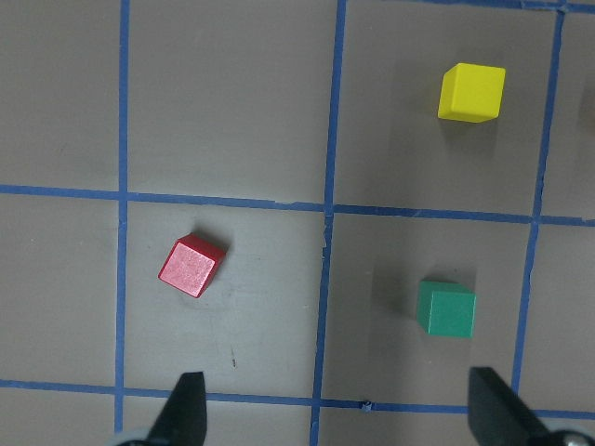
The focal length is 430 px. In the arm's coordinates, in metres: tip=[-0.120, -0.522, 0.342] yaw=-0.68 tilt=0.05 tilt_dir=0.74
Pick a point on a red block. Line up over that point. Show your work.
Red block: at (191, 265)
Where the gripper would land: (310, 255)
Error right in the picture: about -0.128 m
Error up in the picture: about -0.001 m
Picture right, in the arm's axes = (cos(yaw), sin(yaw)) = (cos(-0.68), sin(-0.68)) = (0.778, -0.629)
Picture up, in the arm's axes = (-sin(yaw), cos(yaw)) = (0.629, 0.778)
Move = error right * picture right + error up * picture up = -0.128 * (0.778, -0.629) + (-0.001) * (0.629, 0.778) = (-0.100, 0.080) m
Goal = tip + move = (-0.120, -0.522) + (-0.100, 0.080) = (-0.220, -0.442) m
Length of the move = sqrt((-0.100)^2 + 0.080^2) = 0.128 m
Lined up before the move (within 0.02 m)? 0.128 >= 0.02, so no
